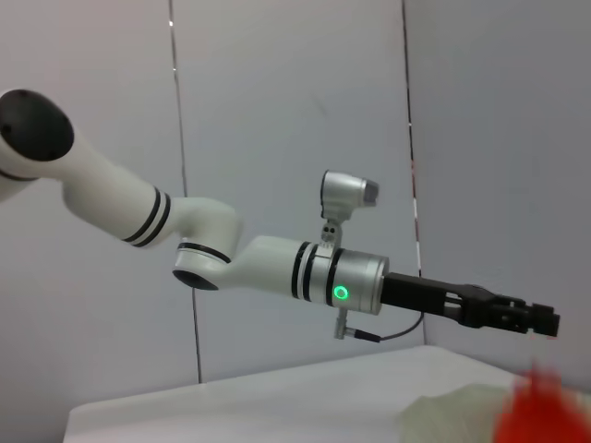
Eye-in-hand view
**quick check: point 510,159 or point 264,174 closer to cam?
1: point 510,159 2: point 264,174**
1

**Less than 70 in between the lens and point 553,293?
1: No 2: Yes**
2

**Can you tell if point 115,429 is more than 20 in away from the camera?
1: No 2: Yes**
2

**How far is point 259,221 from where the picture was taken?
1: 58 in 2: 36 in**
2

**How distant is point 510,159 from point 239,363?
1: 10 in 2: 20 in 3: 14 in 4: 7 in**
2

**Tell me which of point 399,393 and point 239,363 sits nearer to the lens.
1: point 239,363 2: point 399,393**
2

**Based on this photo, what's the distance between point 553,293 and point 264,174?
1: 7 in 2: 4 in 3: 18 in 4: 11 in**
3

